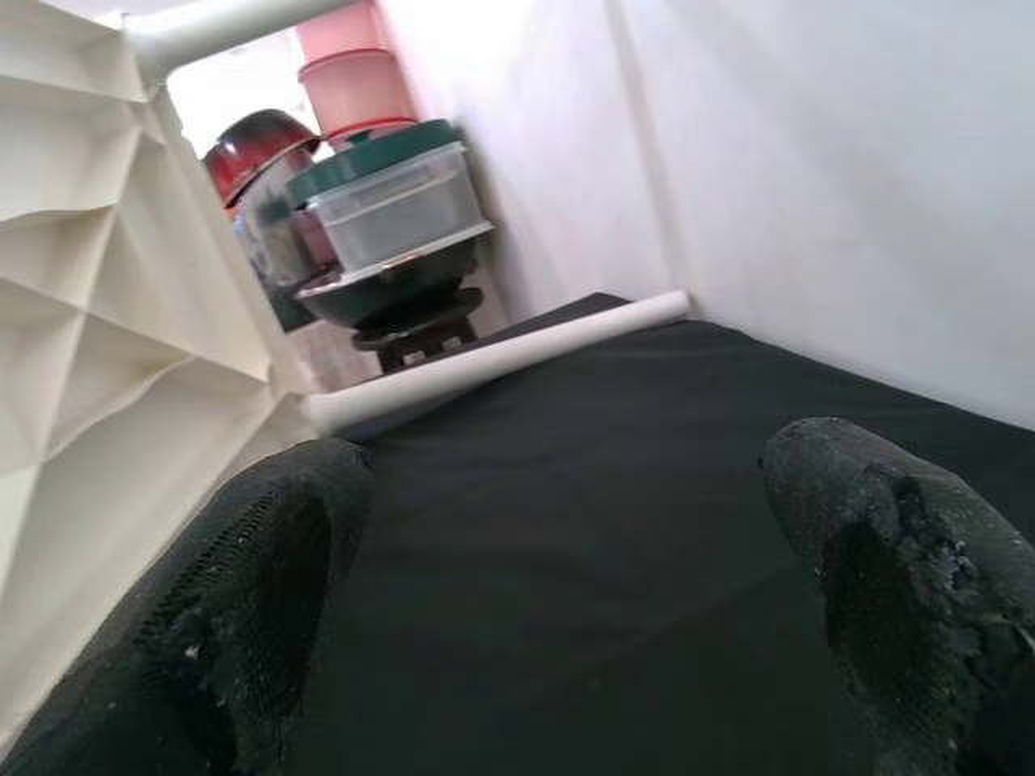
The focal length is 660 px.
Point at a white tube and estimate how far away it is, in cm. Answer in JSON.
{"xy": [346, 408], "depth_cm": 66.7}
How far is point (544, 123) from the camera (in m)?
0.875
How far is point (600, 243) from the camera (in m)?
0.882
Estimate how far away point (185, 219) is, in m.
0.538
